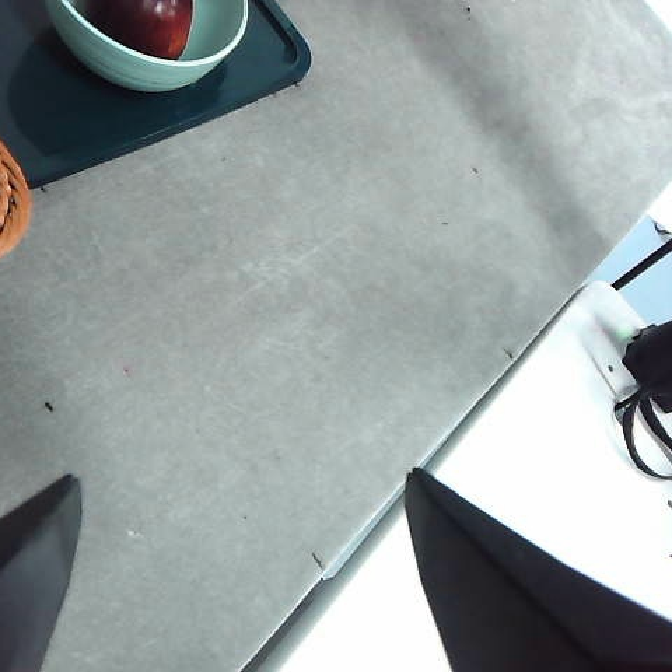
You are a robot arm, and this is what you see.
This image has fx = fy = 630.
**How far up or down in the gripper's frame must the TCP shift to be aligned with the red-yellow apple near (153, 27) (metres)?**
up: 0.108 m

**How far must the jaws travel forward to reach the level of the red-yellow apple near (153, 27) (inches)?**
11.4 in

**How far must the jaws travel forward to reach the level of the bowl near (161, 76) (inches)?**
10.9 in

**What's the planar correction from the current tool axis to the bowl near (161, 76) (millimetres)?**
left: 48 mm and up: 83 mm

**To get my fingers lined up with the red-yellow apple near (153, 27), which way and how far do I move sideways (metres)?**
left: 0.053 m

